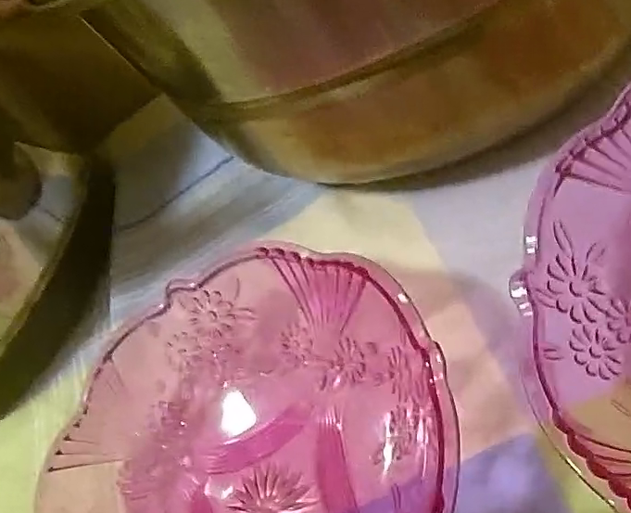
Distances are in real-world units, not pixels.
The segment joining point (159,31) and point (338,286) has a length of 11.5 cm.
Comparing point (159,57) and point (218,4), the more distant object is point (159,57).
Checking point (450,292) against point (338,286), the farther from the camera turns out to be point (450,292).
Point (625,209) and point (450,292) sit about 7.2 cm from each other.
